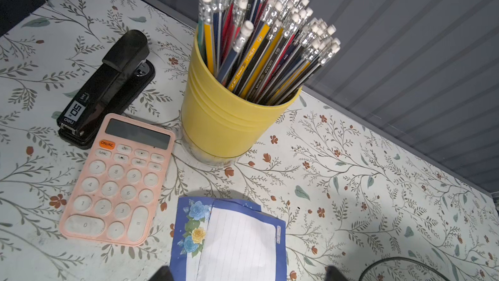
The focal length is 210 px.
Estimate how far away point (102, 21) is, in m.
0.332
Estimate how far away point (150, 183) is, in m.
0.259
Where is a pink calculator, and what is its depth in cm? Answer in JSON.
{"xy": [110, 209], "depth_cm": 23.5}
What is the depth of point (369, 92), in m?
0.481
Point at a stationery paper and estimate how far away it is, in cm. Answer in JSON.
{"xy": [229, 240], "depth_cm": 27.4}
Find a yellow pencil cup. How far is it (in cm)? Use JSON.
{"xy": [225, 122], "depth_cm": 20.6}
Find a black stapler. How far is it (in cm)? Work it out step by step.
Position in the image: (108, 92)
Endpoints: (66, 140), (147, 44)
Size in the image = sqrt((147 - 66)**2 + (140 - 44)**2) = 126 px
True size ~ 14.7 cm
Distance from the camera = focal length * true size / size in the image = 210 * 14.7 / 126 = 24.5 cm
